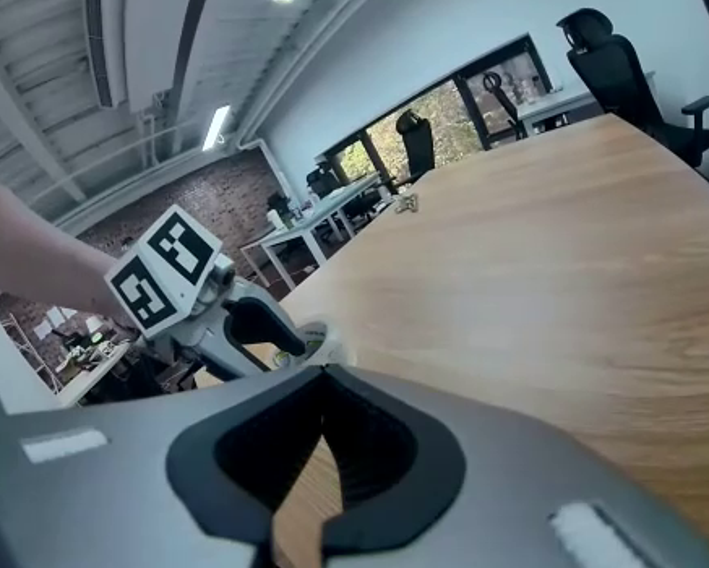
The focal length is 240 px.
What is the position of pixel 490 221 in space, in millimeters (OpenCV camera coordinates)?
(253, -109, 419)

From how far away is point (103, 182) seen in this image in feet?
7.825

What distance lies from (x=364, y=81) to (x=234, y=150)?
277.3 cm

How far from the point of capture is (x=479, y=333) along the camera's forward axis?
0.245 metres

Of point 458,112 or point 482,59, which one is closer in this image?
point 482,59

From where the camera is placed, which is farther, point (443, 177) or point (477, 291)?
point (443, 177)

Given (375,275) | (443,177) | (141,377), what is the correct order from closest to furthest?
(375,275) < (443,177) < (141,377)

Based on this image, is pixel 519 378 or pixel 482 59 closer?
pixel 519 378

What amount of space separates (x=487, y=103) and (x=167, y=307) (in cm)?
317.5

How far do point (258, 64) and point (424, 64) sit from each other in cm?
223.0

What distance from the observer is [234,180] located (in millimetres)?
4001

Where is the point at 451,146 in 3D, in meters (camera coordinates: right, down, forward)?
(1.237, -1.641, 2.658)

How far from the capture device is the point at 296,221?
175.2 centimetres

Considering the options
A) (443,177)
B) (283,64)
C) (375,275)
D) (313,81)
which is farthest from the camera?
(313,81)

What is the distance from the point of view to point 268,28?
1789mm

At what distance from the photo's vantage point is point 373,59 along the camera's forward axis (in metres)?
2.190

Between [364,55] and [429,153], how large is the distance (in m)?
1.848

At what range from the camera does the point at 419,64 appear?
2.026 m

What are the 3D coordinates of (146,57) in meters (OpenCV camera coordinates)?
(-1.560, -1.688, 0.990)

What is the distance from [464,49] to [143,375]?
396.0cm

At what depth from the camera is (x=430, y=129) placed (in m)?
1.556

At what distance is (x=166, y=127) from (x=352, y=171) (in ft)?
9.675

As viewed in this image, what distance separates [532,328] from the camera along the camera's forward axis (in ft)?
0.698
